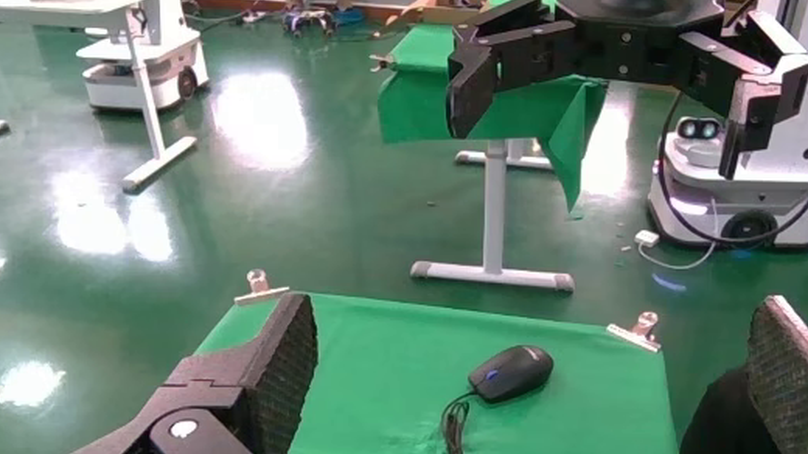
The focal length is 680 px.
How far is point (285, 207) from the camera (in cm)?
289.6
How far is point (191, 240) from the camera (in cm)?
262.1
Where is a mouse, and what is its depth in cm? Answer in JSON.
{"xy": [515, 373], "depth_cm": 84.3}
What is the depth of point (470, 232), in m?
2.822
